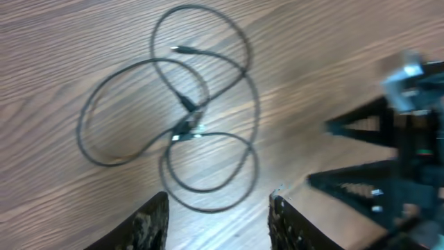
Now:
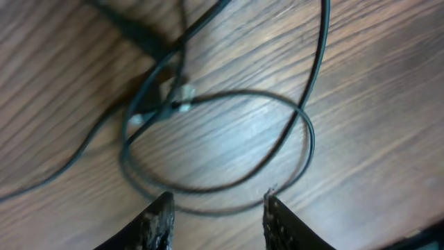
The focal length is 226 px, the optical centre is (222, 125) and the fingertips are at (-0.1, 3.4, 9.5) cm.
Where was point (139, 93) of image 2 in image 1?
[180, 125]
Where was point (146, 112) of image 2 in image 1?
[180, 135]
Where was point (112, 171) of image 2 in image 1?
[153, 167]
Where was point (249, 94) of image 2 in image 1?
[226, 135]
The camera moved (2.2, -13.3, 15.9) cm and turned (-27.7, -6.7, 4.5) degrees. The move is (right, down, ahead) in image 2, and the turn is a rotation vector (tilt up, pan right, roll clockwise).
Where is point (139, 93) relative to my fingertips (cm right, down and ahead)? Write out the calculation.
Same point in image 1: (180, 125)
Lens distortion: small
With the camera's turn undone = (180, 125) rotated by (27.7, 6.7, -4.5) degrees = (199, 10)
Disparity in y = 10 − 93 = -83 px
Pixels from centre = 10 − 125 = -115 px
Depth = (focal length × move down − pixels from centre × move ahead) / disparity = (226 × (-13.3) − (-115) × 15.9) / (-83) = (-3005.8 − (-1828.5)) / (-83) = -1177.3 / (-83) = 14.2 cm
Right of the camera = (x − centre x) × depth / focal length = (139 − 222) × 14.2 / 226 = -5.2 cm
Down from the camera = (y − centre y) × depth / focal length = (93 − 125) × 14.2 / 226 = -2.0 cm
From the fingertips = (right, down, depth) − fingertips = (-5.2, -2.0, 14.2) − (-0.1, 3.4, 9.5) = (-5.1, -5.4, 4.7) cm
Would closing now pinch that exact spot? no
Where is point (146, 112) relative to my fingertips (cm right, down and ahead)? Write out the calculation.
Same point in image 1: (180, 135)
Lens distortion: small
With the camera's turn undone = (180, 135) rotated by (27.7, 6.7, -4.5) degrees = (201, 22)
Disparity in y = 22 − 112 = -90 px
Pixels from centre = 22 − 125 = -103 px
Depth = (focal length × move down − pixels from centre × move ahead) / disparity = (226 × (-13.3) − (-103) × 15.9) / (-90) = (-3005.8 − (-1637.7)) / (-90) = -1368.1 / (-90) = 15.2 cm
Right of the camera = (x − centre x) × depth / focal length = (146 − 222) × 15.2 / 226 = -5.1 cm
Down from the camera = (y − centre y) × depth / focal length = (112 − 125) × 15.2 / 226 = -0.9 cm
From the fingertips = (right, down, depth) − fingertips = (-5.1, -0.9, 15.2) − (-0.1, 3.4, 9.5) = (-5.0, -4.3, 5.7) cm
Would closing now pinch that exact spot? no
